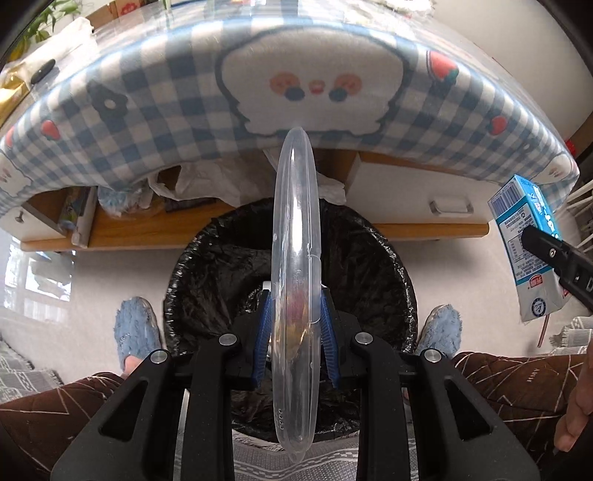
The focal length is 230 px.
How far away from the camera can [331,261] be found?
34.5 cm

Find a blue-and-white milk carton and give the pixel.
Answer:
(523, 254)

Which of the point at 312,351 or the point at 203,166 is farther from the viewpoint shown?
the point at 203,166

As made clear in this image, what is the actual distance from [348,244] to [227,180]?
17.9 cm

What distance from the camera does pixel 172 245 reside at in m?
0.34

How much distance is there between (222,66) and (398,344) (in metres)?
0.29

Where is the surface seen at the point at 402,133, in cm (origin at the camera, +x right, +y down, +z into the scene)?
(7.7, -7.8, 13.6)

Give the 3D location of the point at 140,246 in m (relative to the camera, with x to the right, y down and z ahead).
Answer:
(-0.268, 0.006, 0.334)

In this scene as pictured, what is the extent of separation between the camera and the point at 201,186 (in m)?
0.31

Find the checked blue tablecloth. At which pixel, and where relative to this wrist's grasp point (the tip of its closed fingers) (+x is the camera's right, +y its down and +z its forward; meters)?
(166, 110), offset (-0.077, -0.115, -0.025)

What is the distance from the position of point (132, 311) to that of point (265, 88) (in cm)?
51.1

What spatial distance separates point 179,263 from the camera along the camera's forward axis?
0.23m

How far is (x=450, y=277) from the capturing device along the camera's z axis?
0.53 metres

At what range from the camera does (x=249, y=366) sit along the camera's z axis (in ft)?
0.22

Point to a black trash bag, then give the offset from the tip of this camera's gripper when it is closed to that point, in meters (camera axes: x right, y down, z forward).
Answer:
(222, 266), offset (-0.097, -0.002, 0.167)

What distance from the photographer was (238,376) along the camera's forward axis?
0.06 meters

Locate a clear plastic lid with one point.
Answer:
(294,266)

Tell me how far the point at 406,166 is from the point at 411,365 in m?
0.22

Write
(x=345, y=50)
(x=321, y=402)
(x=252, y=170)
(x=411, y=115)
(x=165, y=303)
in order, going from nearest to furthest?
(x=345, y=50) → (x=411, y=115) → (x=165, y=303) → (x=321, y=402) → (x=252, y=170)

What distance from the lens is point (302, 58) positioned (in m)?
0.09

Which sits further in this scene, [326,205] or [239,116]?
[326,205]
